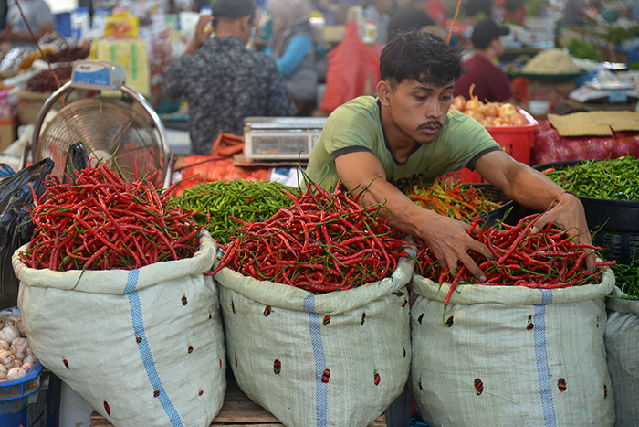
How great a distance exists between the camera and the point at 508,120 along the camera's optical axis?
139 inches

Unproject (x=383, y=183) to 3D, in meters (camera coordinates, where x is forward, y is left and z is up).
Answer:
(2.08, -0.24, 0.11)

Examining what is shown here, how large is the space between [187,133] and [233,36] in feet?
8.25

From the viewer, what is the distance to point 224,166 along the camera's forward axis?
364 centimetres

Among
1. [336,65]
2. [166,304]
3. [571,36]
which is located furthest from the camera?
[571,36]

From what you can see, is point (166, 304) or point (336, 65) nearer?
point (166, 304)

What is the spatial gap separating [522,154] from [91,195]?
2.57 meters

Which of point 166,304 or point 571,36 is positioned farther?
point 571,36

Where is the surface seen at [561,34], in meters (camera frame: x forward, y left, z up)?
(9.23, -3.95, 2.91)

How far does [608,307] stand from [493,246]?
57 cm

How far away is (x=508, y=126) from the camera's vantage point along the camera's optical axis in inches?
132

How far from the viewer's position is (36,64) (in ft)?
20.7

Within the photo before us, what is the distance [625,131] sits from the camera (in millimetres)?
3510

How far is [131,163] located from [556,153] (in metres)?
2.47

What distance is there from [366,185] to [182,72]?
8.48ft

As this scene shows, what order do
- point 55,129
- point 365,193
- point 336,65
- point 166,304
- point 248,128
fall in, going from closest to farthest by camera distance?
point 166,304 < point 365,193 < point 55,129 < point 248,128 < point 336,65

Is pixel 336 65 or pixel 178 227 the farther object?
pixel 336 65

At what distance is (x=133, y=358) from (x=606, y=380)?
1.52 m

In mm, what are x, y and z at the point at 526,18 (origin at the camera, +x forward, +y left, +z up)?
(10719, -3910, 3677)

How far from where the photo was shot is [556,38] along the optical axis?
9719 mm

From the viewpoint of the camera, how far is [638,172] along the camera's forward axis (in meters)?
2.38

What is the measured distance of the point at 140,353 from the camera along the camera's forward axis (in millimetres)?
1693

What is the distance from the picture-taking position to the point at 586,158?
11.3ft
